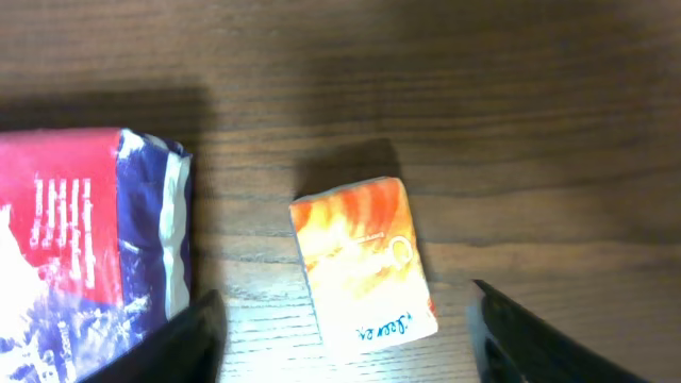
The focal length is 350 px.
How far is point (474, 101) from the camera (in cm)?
17.6
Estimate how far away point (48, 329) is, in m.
0.12
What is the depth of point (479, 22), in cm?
17.4
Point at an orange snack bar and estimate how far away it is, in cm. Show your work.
Position in the image: (355, 235)
Edge pixels: (308, 280), (418, 253)
Apparent size = √((418 - 308)² + (280 - 253)²) = 113 px
Actual size ≈ 4.7 cm
Distance = focal length · actual size / apparent size = 350 · 4.7 / 113 = 14.6 cm
